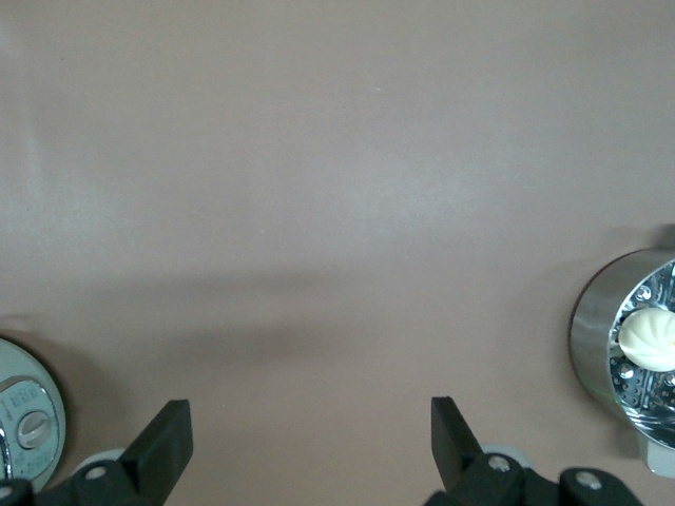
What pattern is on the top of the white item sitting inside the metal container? Swirled pleats
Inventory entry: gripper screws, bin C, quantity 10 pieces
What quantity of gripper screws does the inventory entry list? 10 pieces
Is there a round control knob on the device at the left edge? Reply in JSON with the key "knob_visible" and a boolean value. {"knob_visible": true}
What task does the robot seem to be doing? Handling food with a steamer
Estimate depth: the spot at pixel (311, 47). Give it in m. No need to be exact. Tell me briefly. 0.51 m from the camera.
